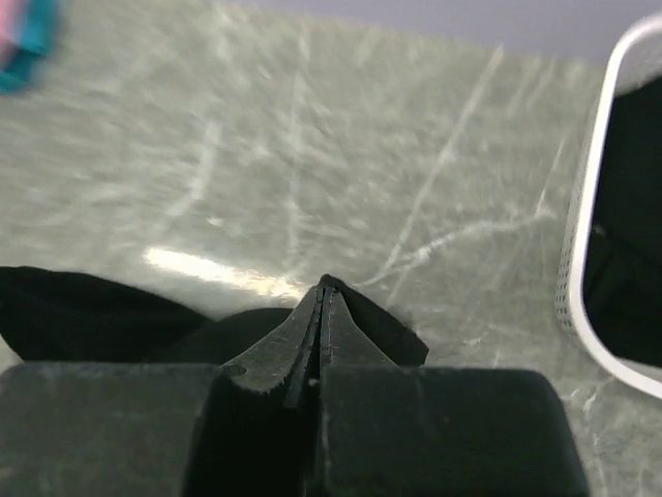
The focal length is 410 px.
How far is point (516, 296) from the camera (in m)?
0.422
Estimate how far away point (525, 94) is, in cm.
47.2
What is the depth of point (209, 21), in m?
0.522
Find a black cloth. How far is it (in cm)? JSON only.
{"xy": [624, 258], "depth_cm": 37.3}
